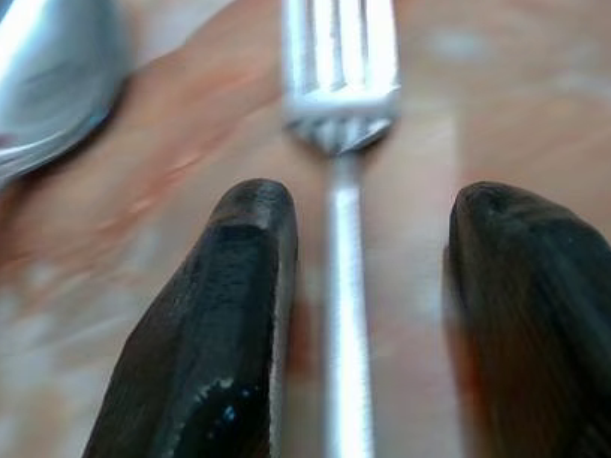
The camera sees the spoon at (29, 74) at a depth of 12 centimetres.
The real-world distance between the fork at (342, 102) and the spoon at (29, 74) is approximately 7 centimetres.
Of the point at (36, 110) and the point at (575, 285), nearest the camera position is the point at (575, 285).
Measured in 3D, the distance from the point at (530, 3) to the point at (202, 315) is 11 centimetres.
The camera is separated from the fork at (342, 102) by 12 centimetres.
Comparing how far the point at (599, 282) and the point at (530, 3) are from the camera, the farther is the point at (530, 3).
The distance from the camera to the point at (202, 315) is 7 centimetres.
